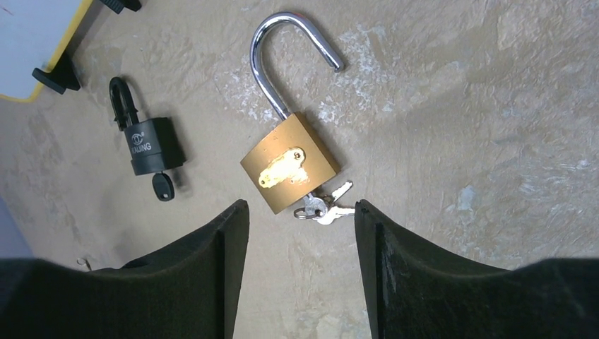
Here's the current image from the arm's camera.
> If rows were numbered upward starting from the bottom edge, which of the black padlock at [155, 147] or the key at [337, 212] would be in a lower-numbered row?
The key
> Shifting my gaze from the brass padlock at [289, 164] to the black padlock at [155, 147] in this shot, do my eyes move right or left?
Left
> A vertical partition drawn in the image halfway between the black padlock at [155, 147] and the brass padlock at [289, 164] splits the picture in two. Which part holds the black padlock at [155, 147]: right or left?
Left
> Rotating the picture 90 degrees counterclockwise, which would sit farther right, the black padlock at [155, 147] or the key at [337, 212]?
The key
